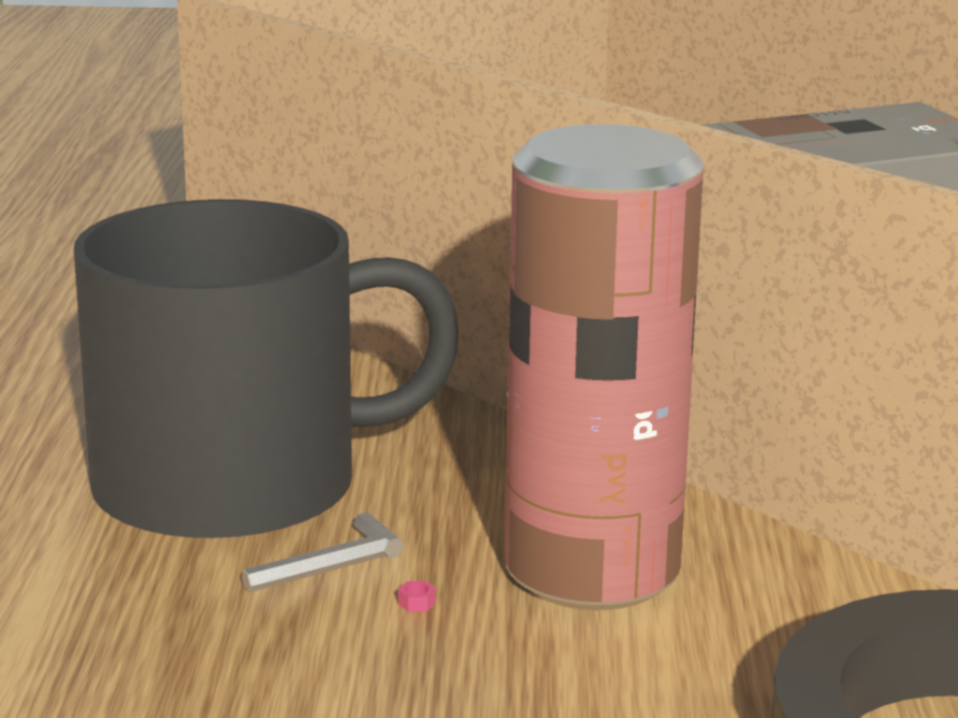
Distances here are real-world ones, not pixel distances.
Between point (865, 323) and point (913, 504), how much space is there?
5.6cm

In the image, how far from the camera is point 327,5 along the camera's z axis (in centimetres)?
83.8

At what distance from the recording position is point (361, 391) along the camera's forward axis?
0.729m

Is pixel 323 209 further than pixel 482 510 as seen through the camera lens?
Yes

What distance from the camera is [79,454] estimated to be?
2.218 feet

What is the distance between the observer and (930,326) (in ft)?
1.889

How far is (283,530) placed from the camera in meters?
0.627

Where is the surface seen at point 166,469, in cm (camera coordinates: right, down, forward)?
(-9.6, 3.4, 61.4)

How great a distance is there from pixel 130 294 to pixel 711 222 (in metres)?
0.181

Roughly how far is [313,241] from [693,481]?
0.148 meters

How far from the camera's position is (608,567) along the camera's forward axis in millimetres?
573

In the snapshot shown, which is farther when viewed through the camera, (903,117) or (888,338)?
(903,117)

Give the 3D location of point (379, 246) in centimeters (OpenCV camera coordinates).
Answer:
(-3.7, -4.2, 74.1)

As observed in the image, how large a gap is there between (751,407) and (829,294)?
5.2 cm

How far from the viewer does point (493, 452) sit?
682mm

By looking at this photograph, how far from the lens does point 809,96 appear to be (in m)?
0.897

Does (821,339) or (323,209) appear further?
(323,209)
